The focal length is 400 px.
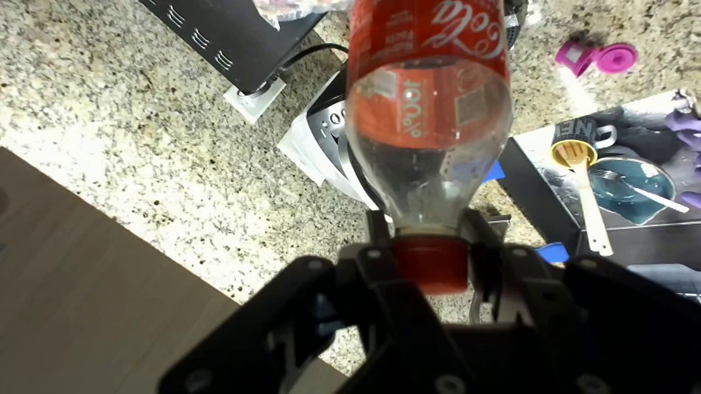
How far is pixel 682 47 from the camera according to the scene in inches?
23.00

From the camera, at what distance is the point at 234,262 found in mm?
672

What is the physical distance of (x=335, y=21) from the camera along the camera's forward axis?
73.0 centimetres

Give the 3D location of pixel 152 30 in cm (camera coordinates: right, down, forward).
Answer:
(-32.2, -26.9, 64.5)

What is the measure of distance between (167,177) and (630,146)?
917 millimetres

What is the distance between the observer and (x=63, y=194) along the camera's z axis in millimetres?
295

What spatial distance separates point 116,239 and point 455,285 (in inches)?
10.96

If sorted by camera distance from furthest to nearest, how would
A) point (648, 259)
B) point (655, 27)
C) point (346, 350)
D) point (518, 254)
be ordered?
point (648, 259)
point (346, 350)
point (655, 27)
point (518, 254)

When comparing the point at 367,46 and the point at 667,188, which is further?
the point at 667,188

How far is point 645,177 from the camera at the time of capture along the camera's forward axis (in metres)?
0.851

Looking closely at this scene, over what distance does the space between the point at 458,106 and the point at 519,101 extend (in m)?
0.698

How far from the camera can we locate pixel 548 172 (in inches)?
39.23

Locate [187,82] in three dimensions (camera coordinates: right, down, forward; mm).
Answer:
(-276, -193, 668)

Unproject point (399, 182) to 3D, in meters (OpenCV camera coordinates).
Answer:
(0.018, -0.006, 0.156)

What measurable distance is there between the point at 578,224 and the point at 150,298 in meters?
1.090

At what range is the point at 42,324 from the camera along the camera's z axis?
0.288 meters

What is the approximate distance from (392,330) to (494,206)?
1.009 m

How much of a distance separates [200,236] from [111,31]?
0.337 meters

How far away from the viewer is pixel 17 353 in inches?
11.00

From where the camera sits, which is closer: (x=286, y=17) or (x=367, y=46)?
(x=367, y=46)

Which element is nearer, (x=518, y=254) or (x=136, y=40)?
(x=518, y=254)

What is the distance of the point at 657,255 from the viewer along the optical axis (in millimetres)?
943

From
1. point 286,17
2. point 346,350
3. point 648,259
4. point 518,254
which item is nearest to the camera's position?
point 518,254
